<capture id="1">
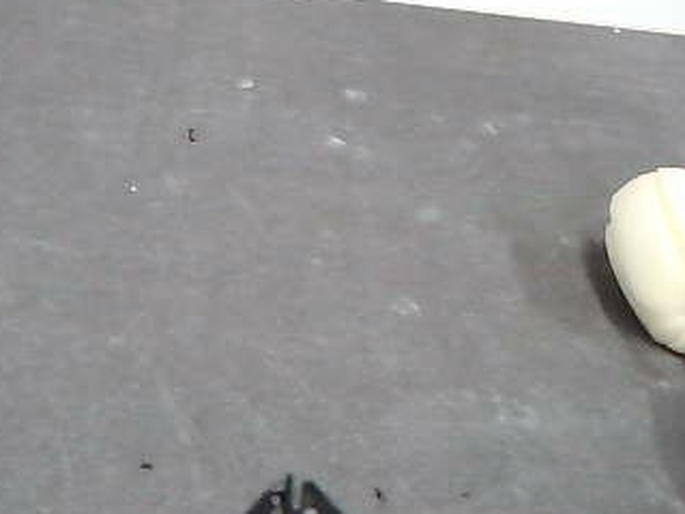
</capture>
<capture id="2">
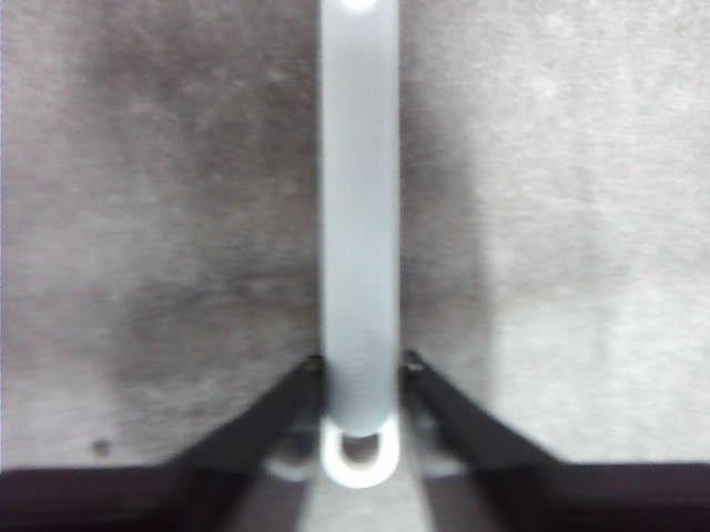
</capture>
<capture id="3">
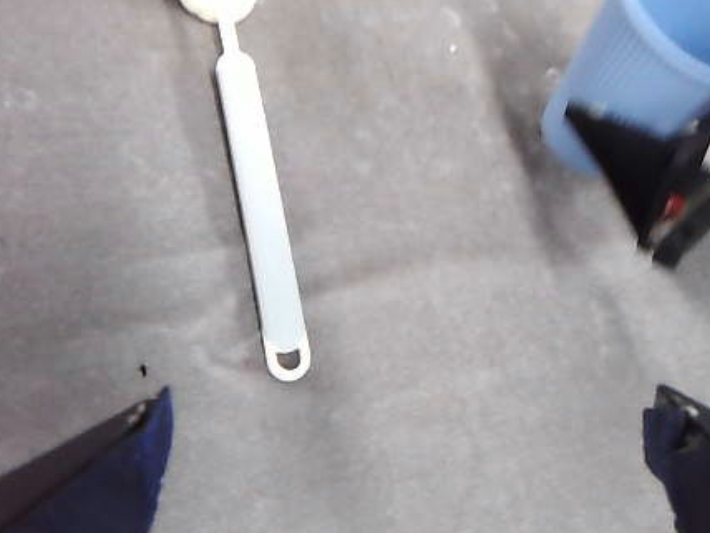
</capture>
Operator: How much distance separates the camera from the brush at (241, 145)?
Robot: approximately 365 mm
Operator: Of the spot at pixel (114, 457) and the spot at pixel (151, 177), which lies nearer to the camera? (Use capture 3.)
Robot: the spot at pixel (114, 457)
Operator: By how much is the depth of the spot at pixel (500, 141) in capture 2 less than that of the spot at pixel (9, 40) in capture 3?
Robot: 217 mm
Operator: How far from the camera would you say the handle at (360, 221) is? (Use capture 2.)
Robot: approximately 118 mm
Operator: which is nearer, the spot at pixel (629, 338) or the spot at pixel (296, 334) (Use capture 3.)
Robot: the spot at pixel (296, 334)
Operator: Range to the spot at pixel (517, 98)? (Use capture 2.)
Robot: approximately 155 mm
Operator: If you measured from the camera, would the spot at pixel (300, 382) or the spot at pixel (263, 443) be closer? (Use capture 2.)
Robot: the spot at pixel (263, 443)
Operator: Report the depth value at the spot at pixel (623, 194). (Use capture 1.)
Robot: approximately 427 mm
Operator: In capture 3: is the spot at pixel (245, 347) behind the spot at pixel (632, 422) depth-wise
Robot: no
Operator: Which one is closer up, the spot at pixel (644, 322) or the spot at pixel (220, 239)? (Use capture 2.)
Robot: the spot at pixel (220, 239)
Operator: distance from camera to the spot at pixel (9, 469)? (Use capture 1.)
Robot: approximately 281 mm
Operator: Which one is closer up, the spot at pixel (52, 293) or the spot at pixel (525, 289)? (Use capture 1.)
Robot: the spot at pixel (52, 293)
